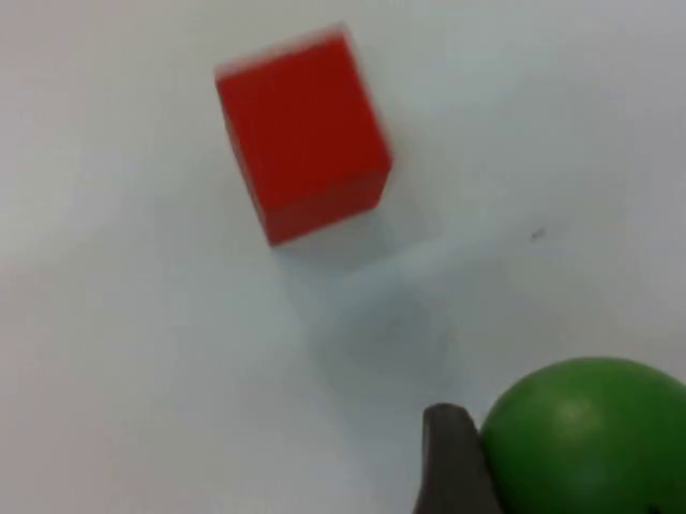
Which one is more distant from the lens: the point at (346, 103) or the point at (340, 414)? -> the point at (340, 414)
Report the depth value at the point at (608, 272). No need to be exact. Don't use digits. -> twenty-five centimetres
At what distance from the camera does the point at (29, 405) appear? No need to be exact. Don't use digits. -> twenty-three centimetres
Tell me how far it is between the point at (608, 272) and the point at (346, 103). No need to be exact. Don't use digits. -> twelve centimetres
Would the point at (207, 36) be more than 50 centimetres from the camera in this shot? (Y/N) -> N
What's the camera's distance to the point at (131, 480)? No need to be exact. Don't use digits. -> twenty-three centimetres
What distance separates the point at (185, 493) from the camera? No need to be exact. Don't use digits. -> twenty-three centimetres
